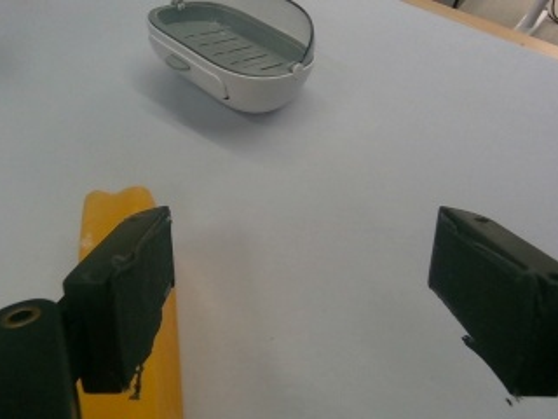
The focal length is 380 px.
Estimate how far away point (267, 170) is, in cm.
26.4
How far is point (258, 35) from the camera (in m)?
0.302
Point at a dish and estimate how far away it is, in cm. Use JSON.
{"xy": [238, 53], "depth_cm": 27.7}
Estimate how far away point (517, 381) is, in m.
0.070
